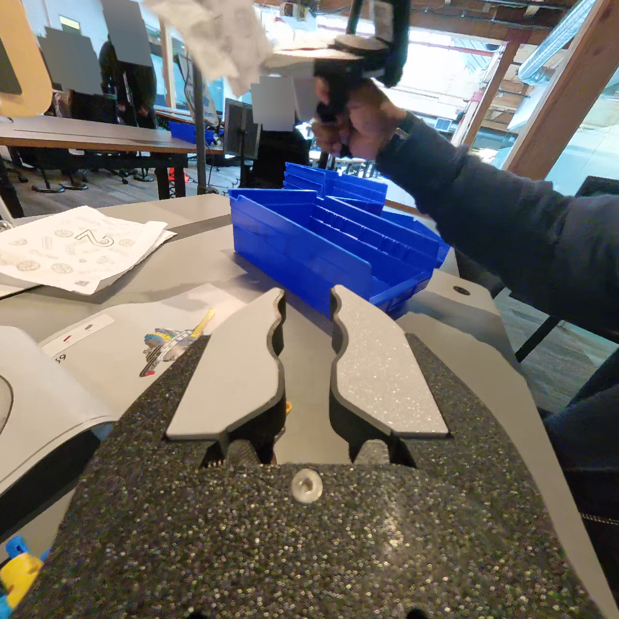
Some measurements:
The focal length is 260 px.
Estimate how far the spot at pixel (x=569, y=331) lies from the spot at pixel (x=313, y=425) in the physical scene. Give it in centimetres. 334.5 centimetres
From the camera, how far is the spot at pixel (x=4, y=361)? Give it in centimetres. 16.9 centimetres
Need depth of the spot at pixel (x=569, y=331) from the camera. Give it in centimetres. 247.2 centimetres
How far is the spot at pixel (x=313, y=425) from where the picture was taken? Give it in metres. 0.223 metres
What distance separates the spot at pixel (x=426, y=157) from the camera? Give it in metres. 0.327 metres
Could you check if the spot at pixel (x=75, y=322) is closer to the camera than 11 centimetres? no
